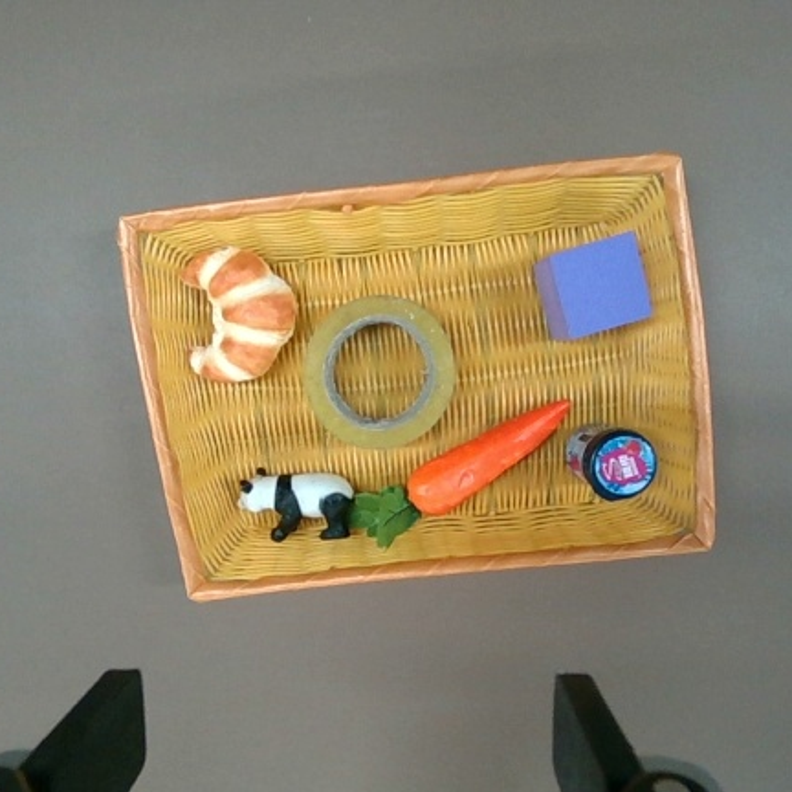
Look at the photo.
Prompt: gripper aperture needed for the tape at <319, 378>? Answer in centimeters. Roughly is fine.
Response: 11 centimeters wide.

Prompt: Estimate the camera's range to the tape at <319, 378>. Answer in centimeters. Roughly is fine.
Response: Maybe 52 centimeters.

